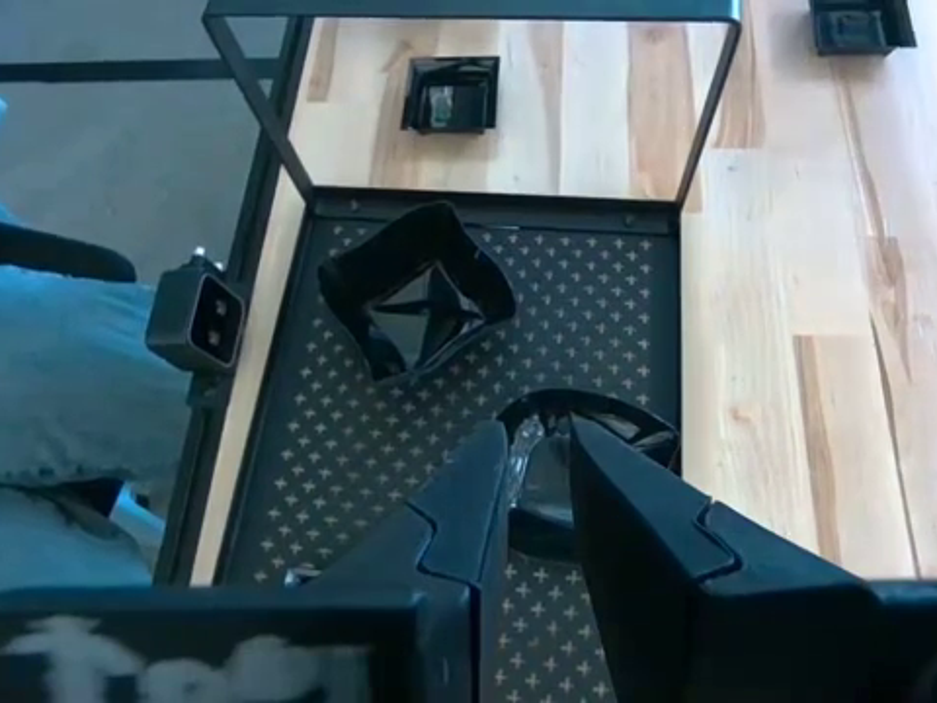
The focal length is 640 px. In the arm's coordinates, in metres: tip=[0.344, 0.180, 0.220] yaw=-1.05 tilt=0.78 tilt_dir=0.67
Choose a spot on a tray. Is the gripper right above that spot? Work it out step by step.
Tray: pixel (418, 293)
Where the gripper would land: (581, 566)
Gap right in the picture ~ -0.087 m
Gap up in the picture ~ 0.152 m
Picture right, in the arm's axes = (cos(yaw), sin(yaw)) = (cos(-1.05), sin(-1.05)) = (0.498, -0.867)
Picture up, in the arm's axes = (-sin(yaw), cos(yaw)) = (0.867, 0.498)
Move = gap right * picture right + gap up * picture up = -0.087 * (0.498, -0.867) + 0.152 * (0.867, 0.498) = (0.088, 0.151) m
Goal = tip + move = (0.344, 0.180) + (0.088, 0.151) = (0.432, 0.331) m
Distance to move = sqrt(0.088**2 + 0.151**2) = 0.175 m
Lined up (within 0.02 m)? 0.175 >= 0.02, so no
